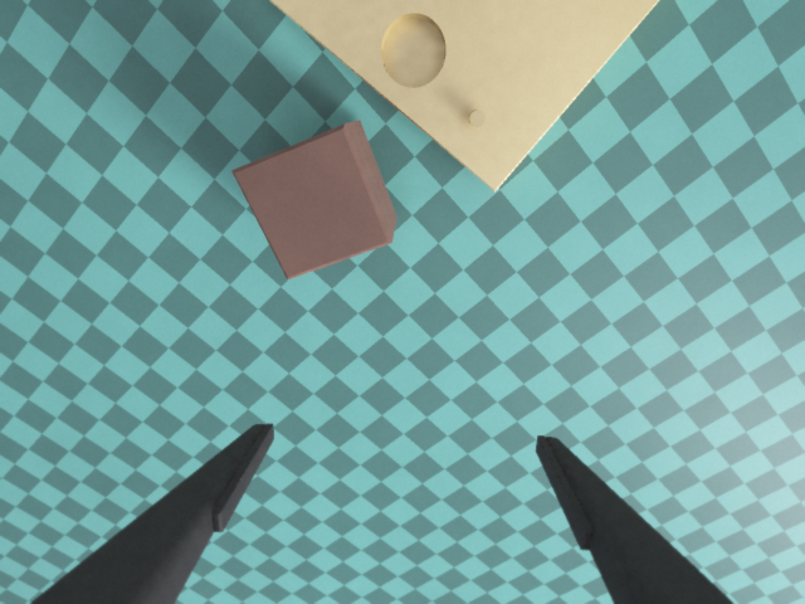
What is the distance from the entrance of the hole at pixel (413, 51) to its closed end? about 0.8 cm
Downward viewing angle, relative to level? about 66 deg
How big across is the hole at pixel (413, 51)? about 2.0 cm
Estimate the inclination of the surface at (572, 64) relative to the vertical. about 90 deg
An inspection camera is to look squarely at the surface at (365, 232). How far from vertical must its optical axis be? about 0 deg
